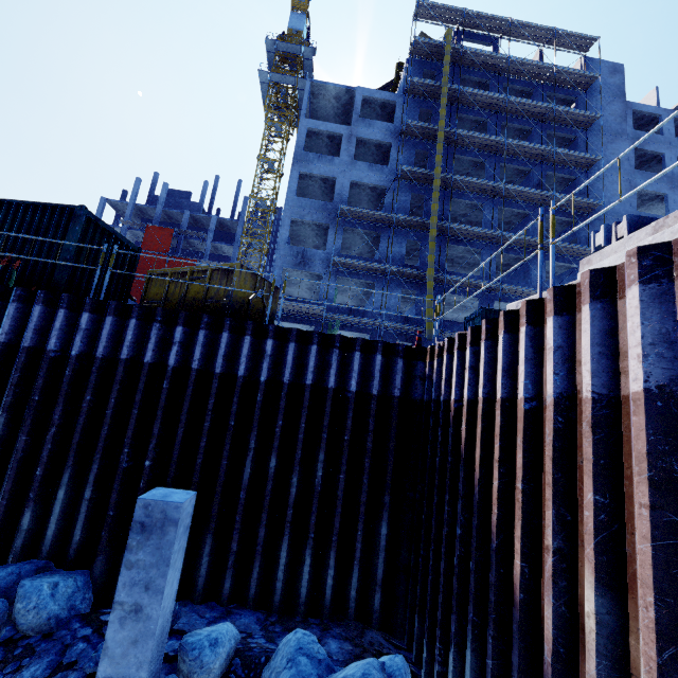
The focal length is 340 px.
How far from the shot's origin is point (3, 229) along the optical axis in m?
8.87

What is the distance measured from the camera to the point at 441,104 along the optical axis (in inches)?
1013

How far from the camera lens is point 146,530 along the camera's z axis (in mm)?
4551

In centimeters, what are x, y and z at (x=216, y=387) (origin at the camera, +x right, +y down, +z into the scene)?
(-264, 104, 732)

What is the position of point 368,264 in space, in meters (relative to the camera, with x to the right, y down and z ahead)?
(2.02, -5.19, 23.56)

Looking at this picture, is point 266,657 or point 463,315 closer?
point 266,657

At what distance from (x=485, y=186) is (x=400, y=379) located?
24.4m

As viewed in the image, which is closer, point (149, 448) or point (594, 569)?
point (594, 569)

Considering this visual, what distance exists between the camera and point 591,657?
2.74 meters

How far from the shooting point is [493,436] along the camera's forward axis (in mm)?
4844

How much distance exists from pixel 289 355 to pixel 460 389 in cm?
366

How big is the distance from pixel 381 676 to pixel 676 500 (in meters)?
3.66

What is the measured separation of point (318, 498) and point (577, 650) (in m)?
4.83

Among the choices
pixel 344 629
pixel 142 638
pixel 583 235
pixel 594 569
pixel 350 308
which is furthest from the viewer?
pixel 583 235

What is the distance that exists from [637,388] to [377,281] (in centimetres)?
2283

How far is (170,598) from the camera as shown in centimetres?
470

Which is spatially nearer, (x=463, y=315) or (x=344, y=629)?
(x=344, y=629)

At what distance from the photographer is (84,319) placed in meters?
7.34

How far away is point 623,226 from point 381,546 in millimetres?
8231

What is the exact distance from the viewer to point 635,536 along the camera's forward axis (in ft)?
8.79

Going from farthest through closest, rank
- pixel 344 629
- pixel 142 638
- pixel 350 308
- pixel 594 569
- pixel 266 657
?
pixel 350 308 > pixel 344 629 > pixel 266 657 > pixel 142 638 > pixel 594 569

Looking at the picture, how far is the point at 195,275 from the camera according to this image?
373 inches

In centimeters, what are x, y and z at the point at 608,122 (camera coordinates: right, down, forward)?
(2367, -1902, 2977)
